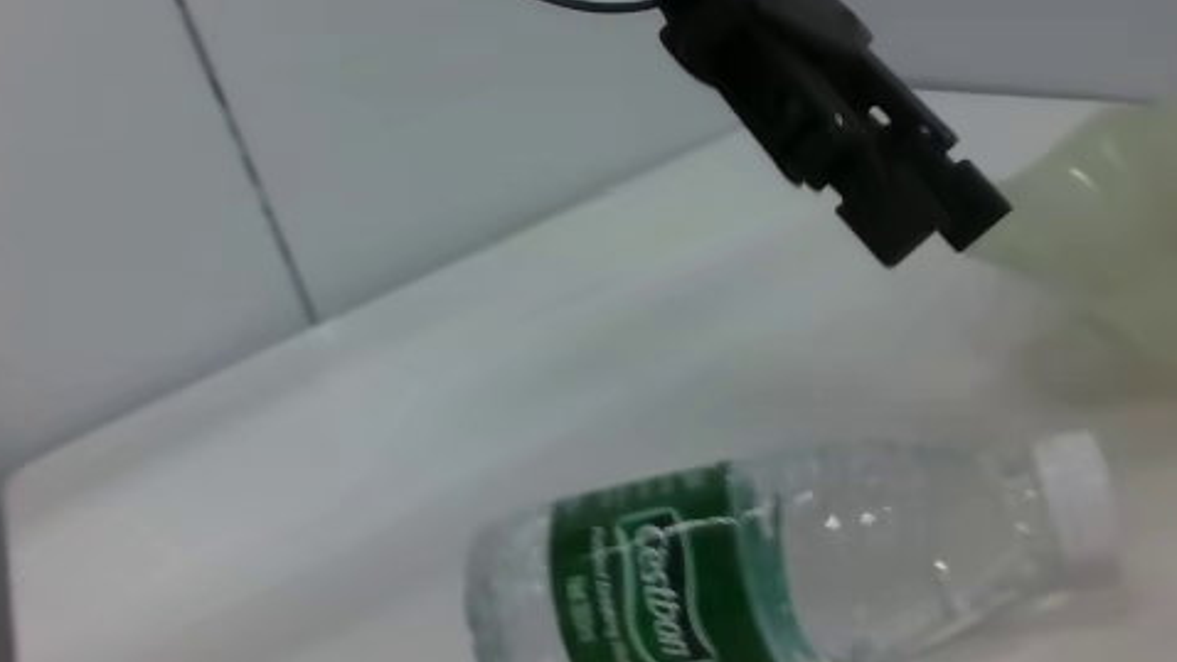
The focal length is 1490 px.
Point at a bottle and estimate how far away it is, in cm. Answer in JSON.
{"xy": [794, 582], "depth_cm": 39.9}
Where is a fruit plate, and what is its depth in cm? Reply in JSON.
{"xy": [1163, 230], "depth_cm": 55.9}
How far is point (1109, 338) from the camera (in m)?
0.530
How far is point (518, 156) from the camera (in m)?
0.965
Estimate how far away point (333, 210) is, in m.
0.930
